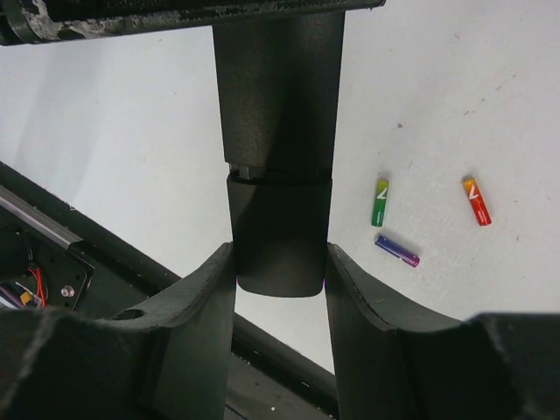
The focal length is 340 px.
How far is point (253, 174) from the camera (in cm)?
12.3
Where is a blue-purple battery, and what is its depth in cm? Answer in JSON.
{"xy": [413, 260], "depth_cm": 31.5}
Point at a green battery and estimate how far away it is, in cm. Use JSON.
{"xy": [381, 190], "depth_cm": 31.5}
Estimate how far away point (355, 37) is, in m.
0.31
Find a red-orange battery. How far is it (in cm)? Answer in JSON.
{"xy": [471, 187], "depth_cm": 29.6}
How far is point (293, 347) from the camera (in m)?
0.36
